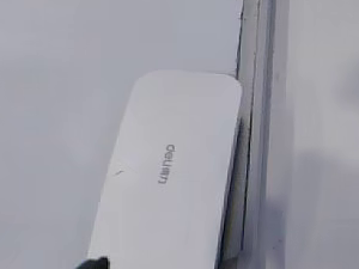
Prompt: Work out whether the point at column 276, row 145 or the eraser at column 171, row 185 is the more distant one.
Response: I'd go with the point at column 276, row 145.

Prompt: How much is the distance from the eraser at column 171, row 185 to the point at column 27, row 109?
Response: 12.9 cm

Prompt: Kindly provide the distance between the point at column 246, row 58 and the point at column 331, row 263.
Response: Roughly 13.9 cm.

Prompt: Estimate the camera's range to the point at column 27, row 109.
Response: The depth is 37.6 cm.

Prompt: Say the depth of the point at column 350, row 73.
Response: It's roughly 35.9 cm from the lens.

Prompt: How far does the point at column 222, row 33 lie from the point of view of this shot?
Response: Looks like 38.0 cm.

